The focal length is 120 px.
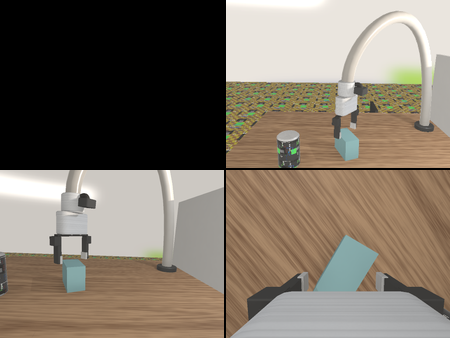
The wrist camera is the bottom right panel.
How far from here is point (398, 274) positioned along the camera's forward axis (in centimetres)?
24.3

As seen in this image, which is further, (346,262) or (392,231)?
(392,231)

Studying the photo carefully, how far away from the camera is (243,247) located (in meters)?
0.235

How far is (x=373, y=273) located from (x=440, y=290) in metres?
0.146

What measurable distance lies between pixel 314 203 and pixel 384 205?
13.6cm

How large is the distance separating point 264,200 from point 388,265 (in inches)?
10.78

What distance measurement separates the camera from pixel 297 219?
0.231 meters

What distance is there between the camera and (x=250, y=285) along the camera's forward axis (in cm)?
24.3

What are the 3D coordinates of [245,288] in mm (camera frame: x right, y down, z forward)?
(-192, 71, 244)

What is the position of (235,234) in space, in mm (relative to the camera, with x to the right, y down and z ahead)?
(-201, -37, 233)

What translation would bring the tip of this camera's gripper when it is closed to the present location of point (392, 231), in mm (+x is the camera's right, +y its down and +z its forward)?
(101, -80, 72)

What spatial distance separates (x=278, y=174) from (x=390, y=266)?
11.05 inches

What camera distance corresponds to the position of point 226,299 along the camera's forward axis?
246 mm

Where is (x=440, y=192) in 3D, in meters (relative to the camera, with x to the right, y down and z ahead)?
(0.198, -0.117, 0.228)

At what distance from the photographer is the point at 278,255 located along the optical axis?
238 mm

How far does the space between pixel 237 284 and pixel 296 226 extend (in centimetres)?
17.0

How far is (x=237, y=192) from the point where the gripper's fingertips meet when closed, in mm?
257

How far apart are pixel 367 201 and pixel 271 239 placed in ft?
0.671

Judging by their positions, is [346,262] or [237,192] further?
[237,192]

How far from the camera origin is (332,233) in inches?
9.21

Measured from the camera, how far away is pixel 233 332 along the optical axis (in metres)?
0.254

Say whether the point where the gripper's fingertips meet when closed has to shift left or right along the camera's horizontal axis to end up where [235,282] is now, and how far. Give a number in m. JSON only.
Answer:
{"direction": "left", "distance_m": 0.215}

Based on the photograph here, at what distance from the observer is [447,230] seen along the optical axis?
0.235 meters
